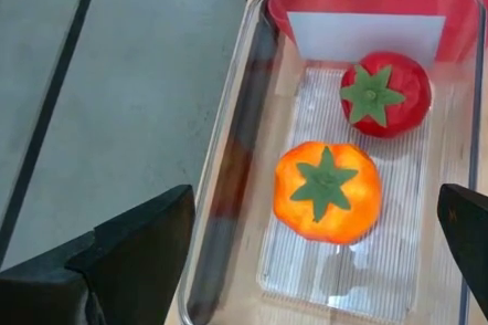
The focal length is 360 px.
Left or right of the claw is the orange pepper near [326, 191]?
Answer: Right.
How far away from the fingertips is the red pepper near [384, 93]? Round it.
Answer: 16 centimeters.
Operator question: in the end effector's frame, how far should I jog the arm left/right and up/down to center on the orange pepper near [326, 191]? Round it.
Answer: Right: 2 centimeters, then down: 6 centimeters.
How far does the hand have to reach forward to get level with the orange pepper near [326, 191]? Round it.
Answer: 12 centimeters.
